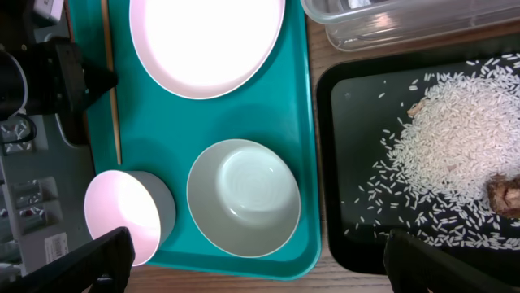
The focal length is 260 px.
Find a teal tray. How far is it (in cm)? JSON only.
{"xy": [172, 125], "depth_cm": 33.2}
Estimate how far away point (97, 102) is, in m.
0.363
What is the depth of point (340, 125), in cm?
26.4
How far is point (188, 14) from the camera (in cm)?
29.9
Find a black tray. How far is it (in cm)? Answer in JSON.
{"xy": [356, 249], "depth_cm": 27.2}
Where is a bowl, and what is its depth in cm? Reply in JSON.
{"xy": [244, 203], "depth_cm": 30.7}
